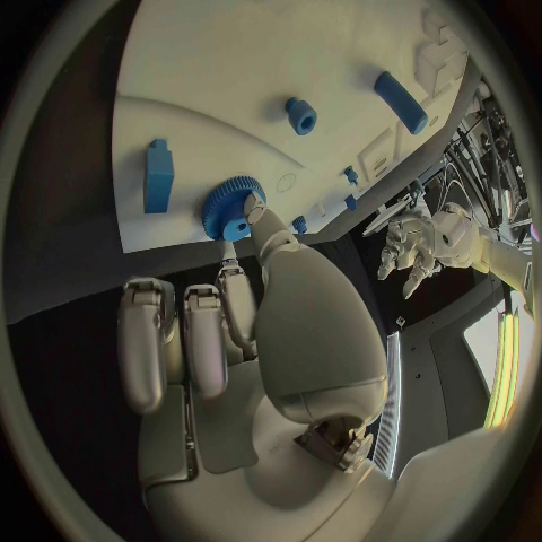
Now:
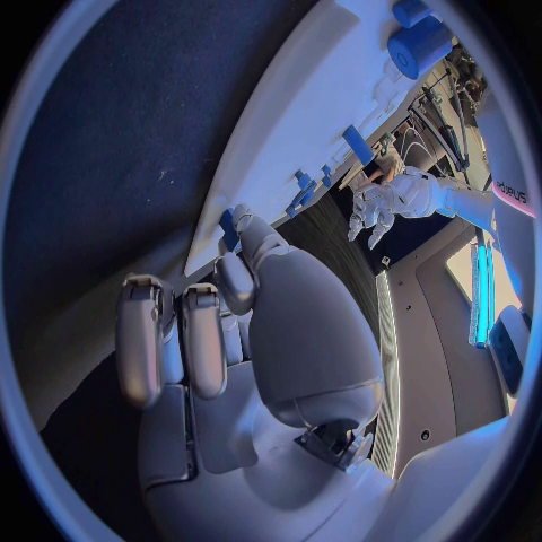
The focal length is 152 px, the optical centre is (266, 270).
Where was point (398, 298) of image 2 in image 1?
[408, 364]
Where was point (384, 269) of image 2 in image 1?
[398, 330]
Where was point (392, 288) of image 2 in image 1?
[403, 352]
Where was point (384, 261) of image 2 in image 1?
[399, 322]
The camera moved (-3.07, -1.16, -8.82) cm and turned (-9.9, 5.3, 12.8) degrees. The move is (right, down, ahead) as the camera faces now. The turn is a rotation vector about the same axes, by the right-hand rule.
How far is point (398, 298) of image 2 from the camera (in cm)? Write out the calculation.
Same point in image 1: (408, 364)
Lens distortion: too large to triangulate
Estimated depth ≈ 190.1 cm
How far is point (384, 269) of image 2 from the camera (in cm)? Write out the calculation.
Same point in image 1: (398, 330)
Lens distortion: too large to triangulate
Estimated depth ≈ 261.3 cm
